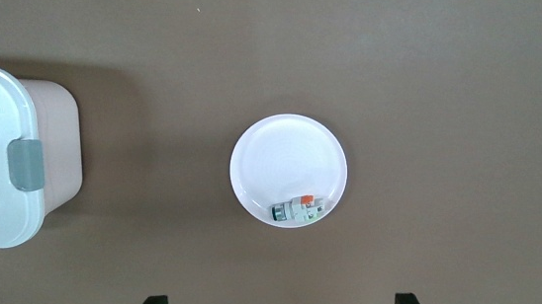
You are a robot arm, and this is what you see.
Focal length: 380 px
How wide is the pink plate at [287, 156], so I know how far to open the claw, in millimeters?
183 millimeters

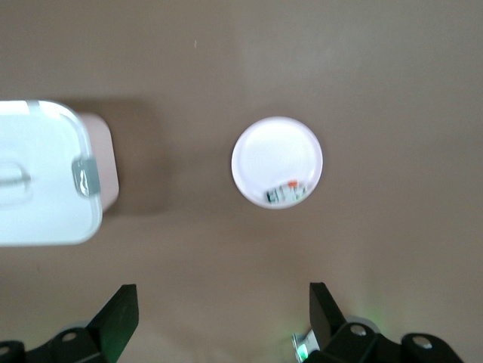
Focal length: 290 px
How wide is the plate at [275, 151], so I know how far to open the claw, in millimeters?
187 millimeters

